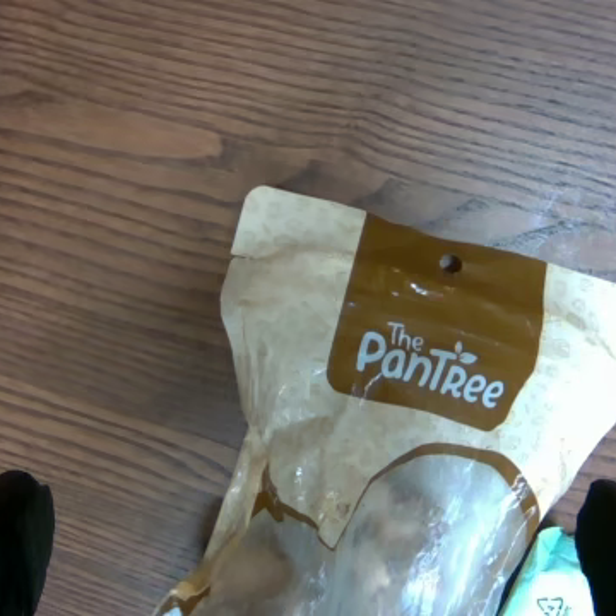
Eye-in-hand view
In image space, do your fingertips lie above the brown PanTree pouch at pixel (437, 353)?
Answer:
no
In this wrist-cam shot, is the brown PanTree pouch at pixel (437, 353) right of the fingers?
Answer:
yes
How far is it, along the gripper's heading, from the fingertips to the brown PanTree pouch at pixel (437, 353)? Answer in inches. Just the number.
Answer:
3.4
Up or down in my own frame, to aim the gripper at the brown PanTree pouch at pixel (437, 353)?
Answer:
down
